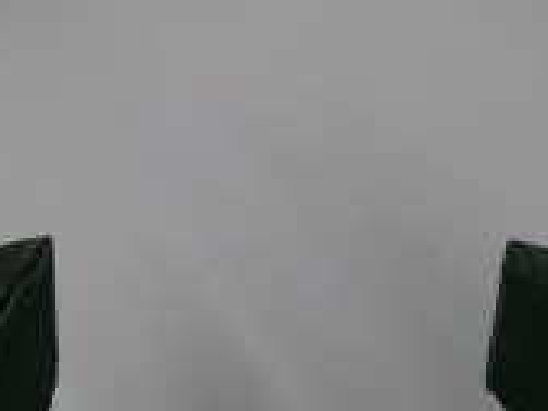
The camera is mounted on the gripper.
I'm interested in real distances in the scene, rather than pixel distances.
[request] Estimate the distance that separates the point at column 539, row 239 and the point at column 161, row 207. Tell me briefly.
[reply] It comes to 0.106 m.
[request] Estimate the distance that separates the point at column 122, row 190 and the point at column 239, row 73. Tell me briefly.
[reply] It comes to 0.060 m.
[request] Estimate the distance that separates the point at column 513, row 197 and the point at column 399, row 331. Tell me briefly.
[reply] It comes to 0.056 m.
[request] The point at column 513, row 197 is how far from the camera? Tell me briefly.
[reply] 0.210 m or so.
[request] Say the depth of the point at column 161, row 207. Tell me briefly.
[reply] 0.208 m.
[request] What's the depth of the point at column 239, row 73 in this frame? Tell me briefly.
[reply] Around 0.241 m.
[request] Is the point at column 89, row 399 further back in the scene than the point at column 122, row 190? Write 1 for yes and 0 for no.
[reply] 0
